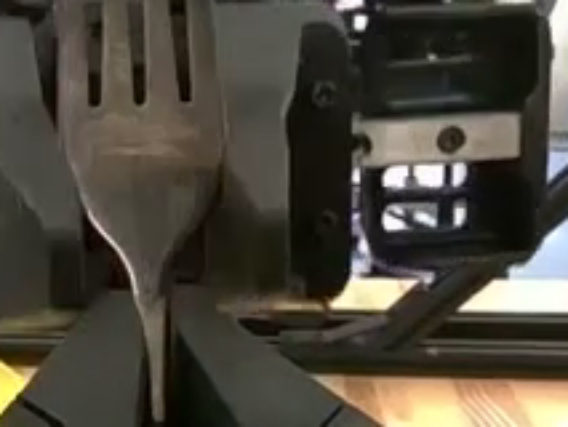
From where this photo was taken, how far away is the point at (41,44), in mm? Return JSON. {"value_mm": 150}
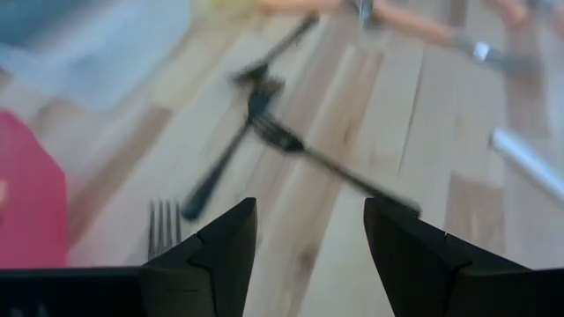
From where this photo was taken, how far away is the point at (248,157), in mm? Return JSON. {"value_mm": 261}
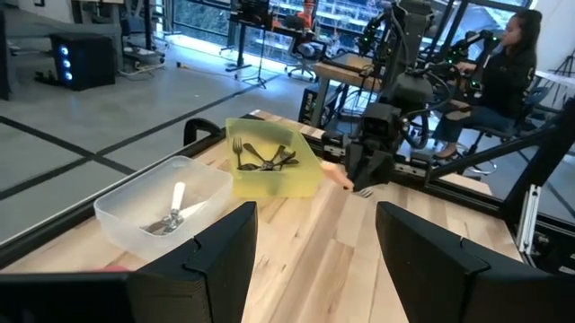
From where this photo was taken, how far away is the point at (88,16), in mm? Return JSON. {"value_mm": 3308}
